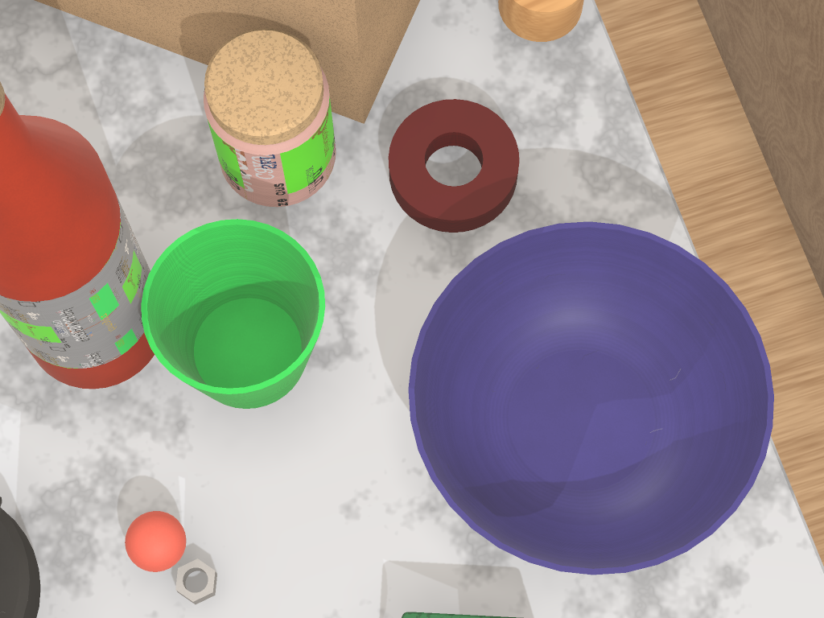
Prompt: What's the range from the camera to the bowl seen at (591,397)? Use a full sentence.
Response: The bowl seen at (591,397) appears at a camera distance of 93.3cm.

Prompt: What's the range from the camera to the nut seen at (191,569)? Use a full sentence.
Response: The camera depth at the nut seen at (191,569) is 90.1cm.

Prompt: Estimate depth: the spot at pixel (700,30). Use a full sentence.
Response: The spot at pixel (700,30) sits 190.6cm from the camera.

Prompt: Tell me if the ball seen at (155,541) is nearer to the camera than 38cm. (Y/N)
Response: N

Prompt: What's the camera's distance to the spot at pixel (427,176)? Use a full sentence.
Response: From the look of it, the spot at pixel (427,176) is 95.6cm from the camera.

